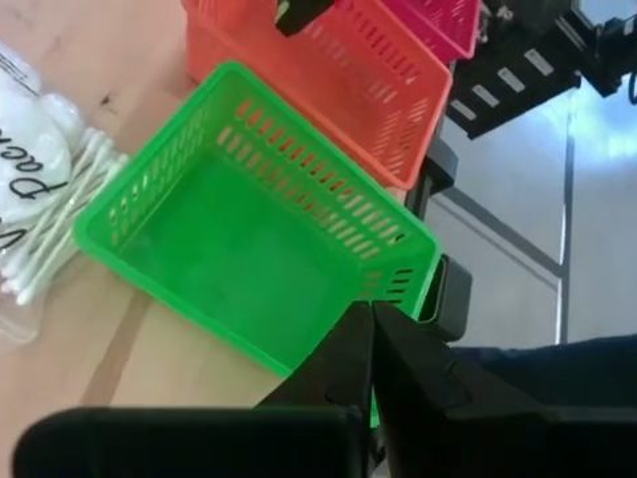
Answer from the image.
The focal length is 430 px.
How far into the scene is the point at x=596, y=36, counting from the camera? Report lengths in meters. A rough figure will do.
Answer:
0.54
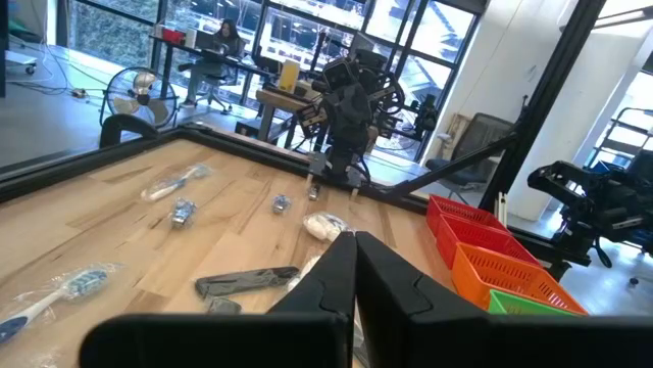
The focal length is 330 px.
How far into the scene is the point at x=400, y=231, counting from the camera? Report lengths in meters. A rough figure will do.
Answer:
0.64
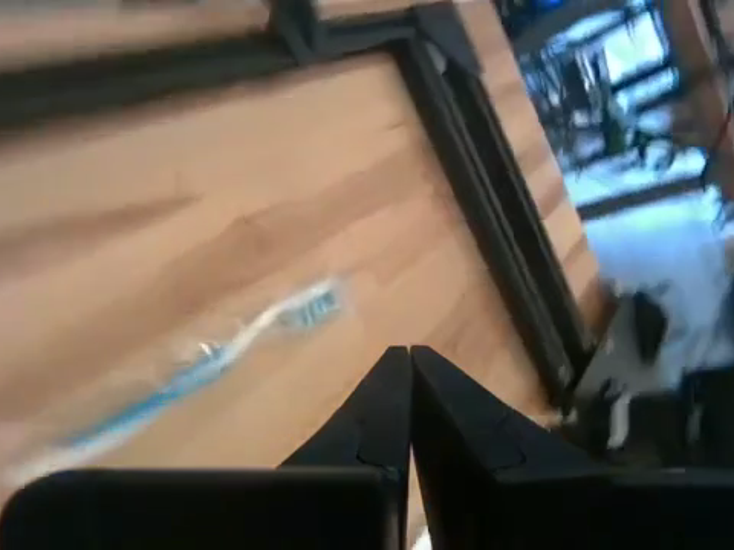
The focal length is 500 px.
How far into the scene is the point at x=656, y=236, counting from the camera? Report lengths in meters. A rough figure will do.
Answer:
3.30
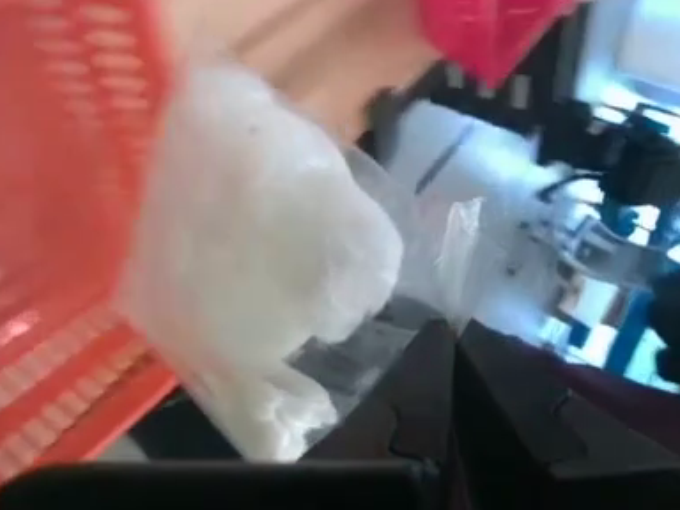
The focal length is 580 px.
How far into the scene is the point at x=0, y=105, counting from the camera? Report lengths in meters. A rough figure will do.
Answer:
0.20
